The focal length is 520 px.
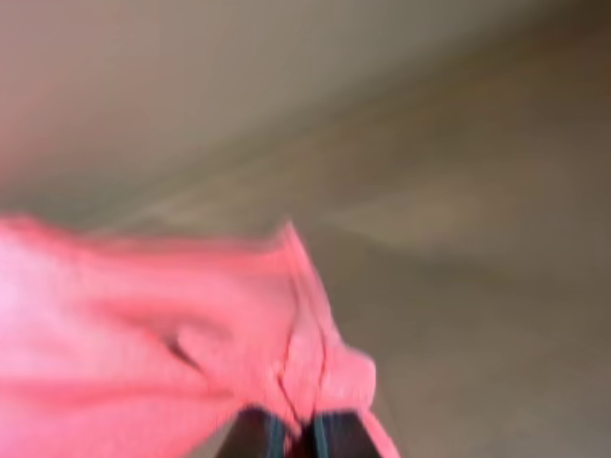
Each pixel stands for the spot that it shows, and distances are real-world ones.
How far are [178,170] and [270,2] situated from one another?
0.224 m

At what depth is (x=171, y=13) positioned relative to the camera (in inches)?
16.44

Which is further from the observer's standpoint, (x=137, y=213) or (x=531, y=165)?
(x=137, y=213)

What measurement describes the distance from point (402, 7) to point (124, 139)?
0.984 feet

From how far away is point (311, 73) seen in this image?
1.726 feet

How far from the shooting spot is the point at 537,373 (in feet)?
1.596

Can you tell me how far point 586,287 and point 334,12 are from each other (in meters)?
0.355

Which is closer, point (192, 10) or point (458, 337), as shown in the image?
point (192, 10)

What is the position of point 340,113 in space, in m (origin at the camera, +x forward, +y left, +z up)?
(0.594, -0.041, 0.132)

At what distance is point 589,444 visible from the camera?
453 mm

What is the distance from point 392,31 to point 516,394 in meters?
0.365

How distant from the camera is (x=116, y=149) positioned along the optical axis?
0.528 m

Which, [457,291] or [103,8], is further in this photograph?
[457,291]

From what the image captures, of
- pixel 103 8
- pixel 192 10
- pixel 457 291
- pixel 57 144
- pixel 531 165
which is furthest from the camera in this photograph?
pixel 531 165

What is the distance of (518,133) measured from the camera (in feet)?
1.946

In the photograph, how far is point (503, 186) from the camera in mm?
571

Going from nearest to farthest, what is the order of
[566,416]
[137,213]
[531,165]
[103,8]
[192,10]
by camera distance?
[103,8] < [192,10] < [566,416] < [531,165] < [137,213]

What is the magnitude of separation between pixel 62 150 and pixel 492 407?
0.476m

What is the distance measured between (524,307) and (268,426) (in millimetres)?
495

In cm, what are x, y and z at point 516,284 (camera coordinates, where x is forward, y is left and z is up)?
(52.4, -21.1, -5.5)

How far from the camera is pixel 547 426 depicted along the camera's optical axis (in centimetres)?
46.7

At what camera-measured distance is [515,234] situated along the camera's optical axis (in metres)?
0.546

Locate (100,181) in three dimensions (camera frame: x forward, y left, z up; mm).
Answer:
(560, 220, 51)
